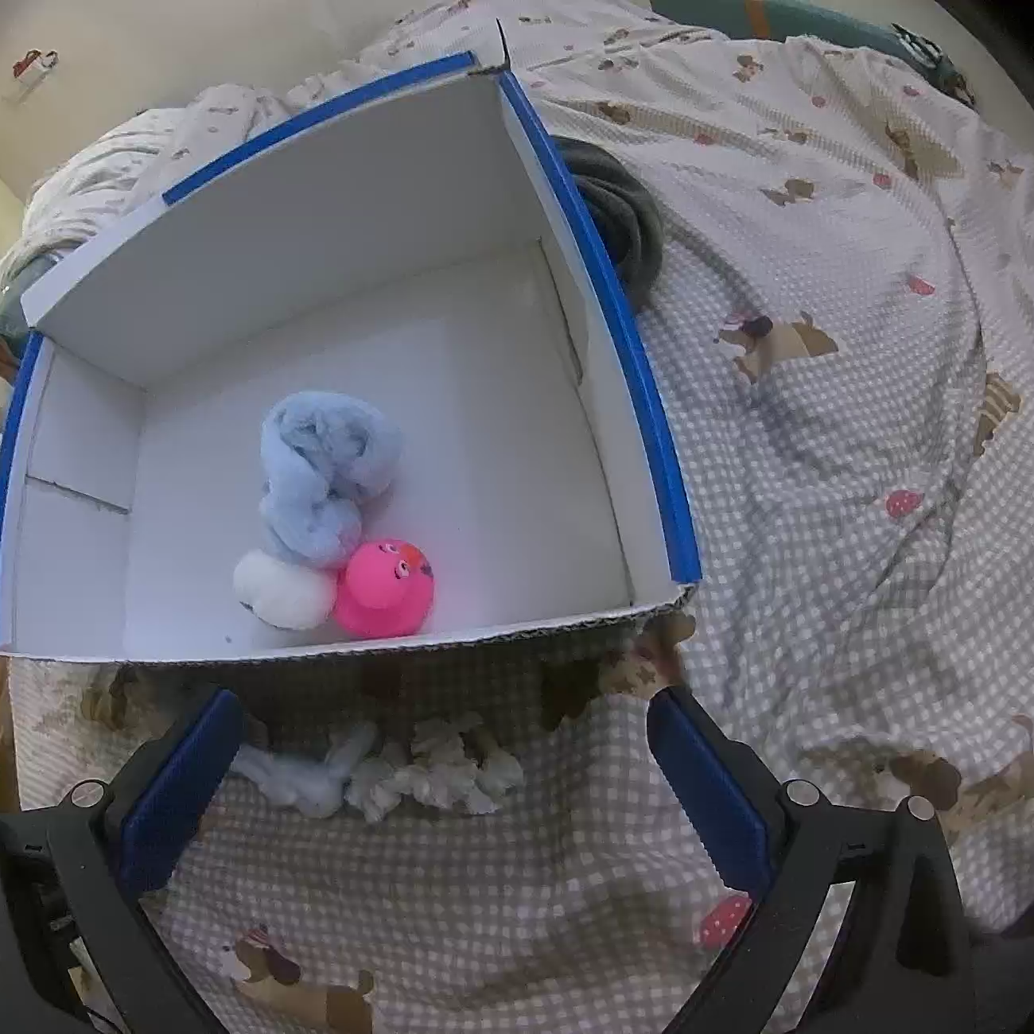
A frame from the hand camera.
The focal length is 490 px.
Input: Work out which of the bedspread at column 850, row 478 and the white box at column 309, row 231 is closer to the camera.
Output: the bedspread
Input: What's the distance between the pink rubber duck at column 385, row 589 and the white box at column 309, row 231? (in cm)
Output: 20.2 centimetres
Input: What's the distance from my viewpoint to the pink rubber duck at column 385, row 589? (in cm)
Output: 19.8 centimetres
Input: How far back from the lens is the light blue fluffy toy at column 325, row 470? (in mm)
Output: 202 millimetres
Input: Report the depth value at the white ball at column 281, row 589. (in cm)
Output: 19.0 centimetres
